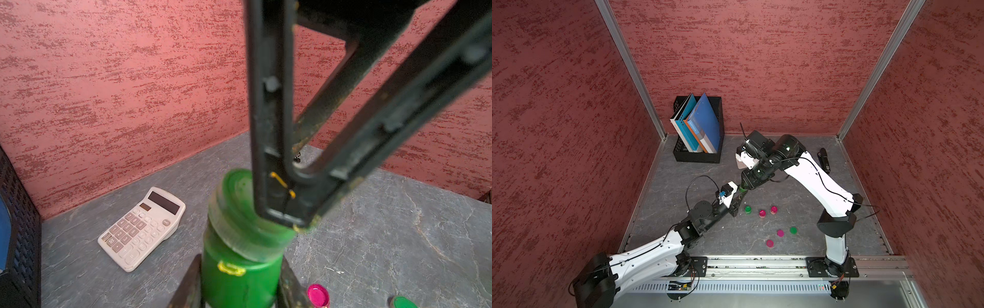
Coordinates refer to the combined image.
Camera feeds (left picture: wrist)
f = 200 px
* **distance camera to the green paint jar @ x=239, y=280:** 7 centimeters
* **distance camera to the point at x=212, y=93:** 72 centimeters
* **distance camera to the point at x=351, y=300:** 31 centimeters
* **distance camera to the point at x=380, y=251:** 38 centimeters
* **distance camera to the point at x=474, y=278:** 34 centimeters
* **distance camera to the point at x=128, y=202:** 49 centimeters
